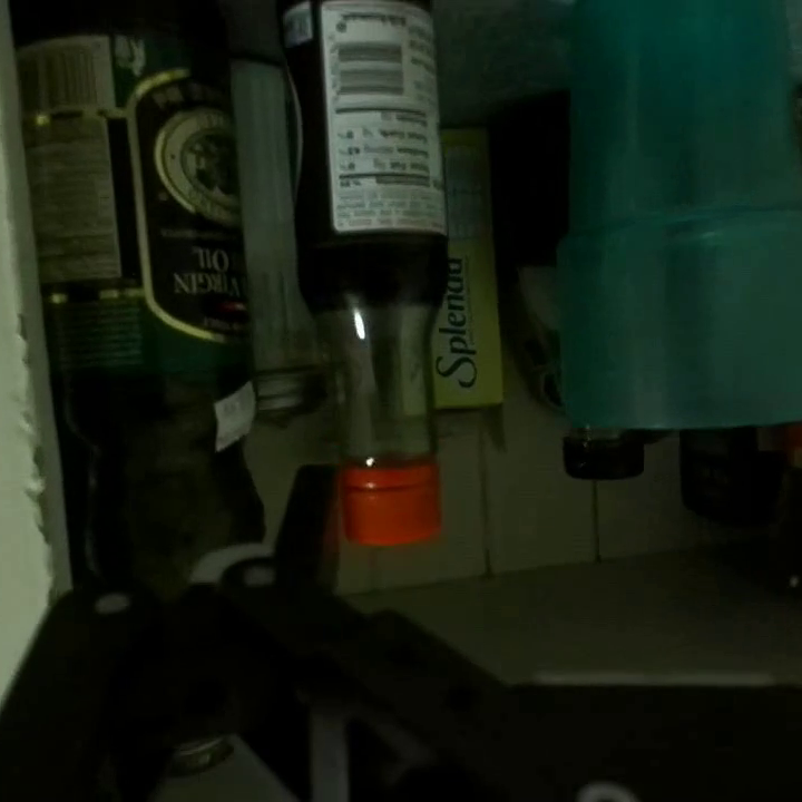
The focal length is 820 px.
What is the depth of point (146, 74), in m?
0.23
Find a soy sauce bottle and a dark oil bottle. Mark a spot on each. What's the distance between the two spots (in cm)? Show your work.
Soy sauce bottle: pixel (372, 226), depth: about 23.2 cm
Dark oil bottle: pixel (124, 62), depth: about 23.0 cm
Difference in the image plane: about 8.3 cm
Depth difference = 23.2 - 23.0 = 0.2 cm
Total distance = sqrt(difference in the image plane^2 + depth difference^2) = sqrt(8.3^2 + 0.2^2) = 8.3 cm
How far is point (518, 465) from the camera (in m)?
0.59
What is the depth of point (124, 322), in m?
0.23
